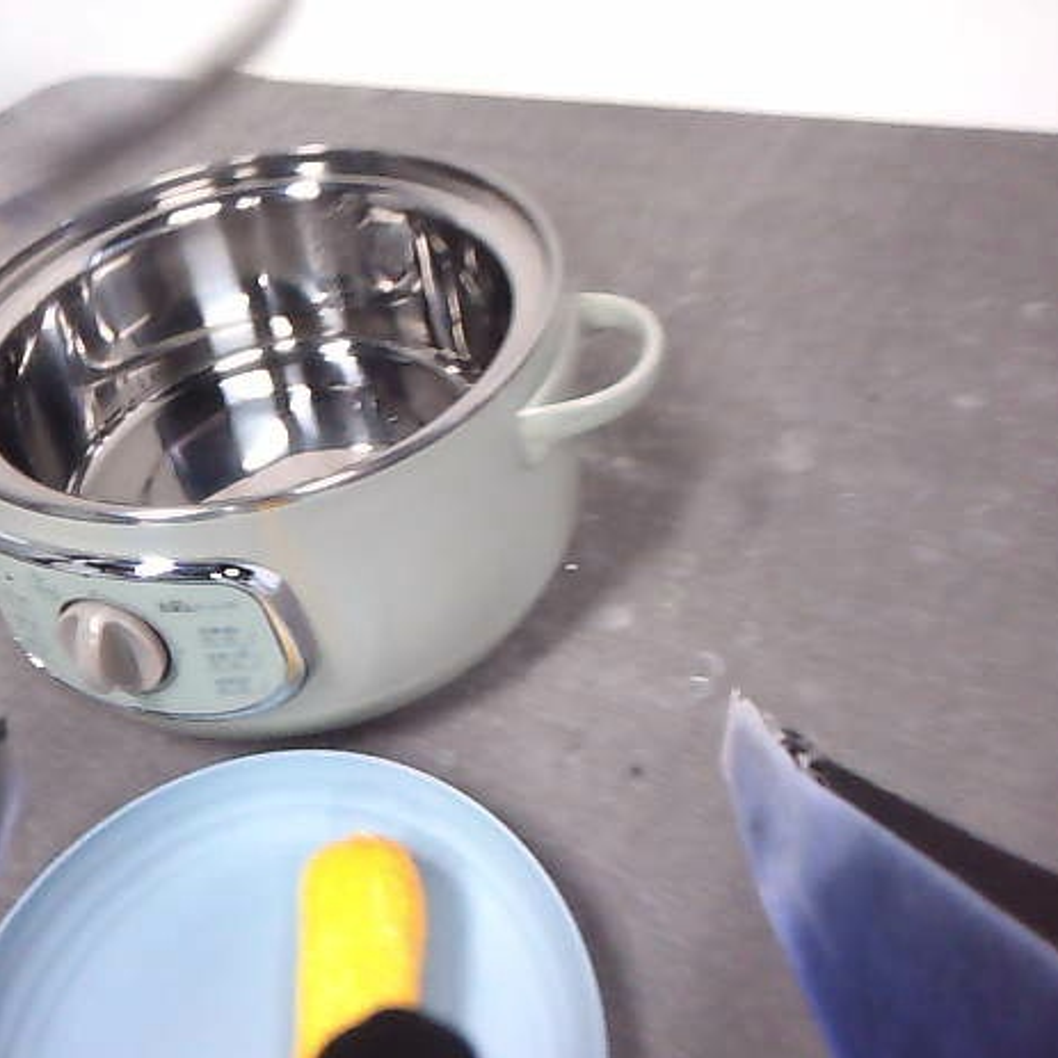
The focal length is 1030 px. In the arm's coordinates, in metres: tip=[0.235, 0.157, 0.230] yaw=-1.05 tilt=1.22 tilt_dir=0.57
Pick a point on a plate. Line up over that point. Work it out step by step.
Plate: pixel (133, 958)
Going straight down, the gripper lands: below the picture
Gap right in the picture ≈ -0.106 m
Gap up in the picture ≈ 0.084 m
Picture right, in the arm's axes = (cos(yaw), sin(yaw)) = (cos(-1.05), sin(-1.05)) = (0.498, -0.867)
Picture up, in the arm's axes = (-sin(yaw), cos(yaw)) = (0.867, 0.498)
Move = gap right · picture right + gap up · picture up = -0.106 · (0.498, -0.867) + 0.084 · (0.867, 0.498) = (0.020, 0.134) m
Goal = tip + move = (0.235, 0.157) + (0.020, 0.134) = (0.255, 0.291) m
Length of the move = √(0.020² + 0.134²) = 0.135 m
Already lined up (within 0.02 m)? 0.135 ≥ 0.02, so no
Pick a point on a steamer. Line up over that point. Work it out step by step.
Steamer: pixel (405, 574)
Going straight down, the gripper lands: below the picture
Gap right in the picture ≈ -0.005 m
Gap up in the picture ≈ 0.163 m
Picture right, in the arm's axes = (cos(yaw), sin(yaw)) = (cos(-1.05), sin(-1.05)) = (0.498, -0.867)
Picture up, in the arm's axes = (-sin(yaw), cos(yaw)) = (0.867, 0.498)
Move = gap right · picture right + gap up · picture up = -0.005 · (0.498, -0.867) + 0.163 · (0.867, 0.498) = (0.139, 0.086) m
Goal = tip + move = (0.235, 0.157) + (0.139, 0.086) = (0.374, 0.243) m
Length of the move = √(0.139² + 0.086²) = 0.163 m
Already lined up (within 0.02 m)? 0.163 ≥ 0.02, so no
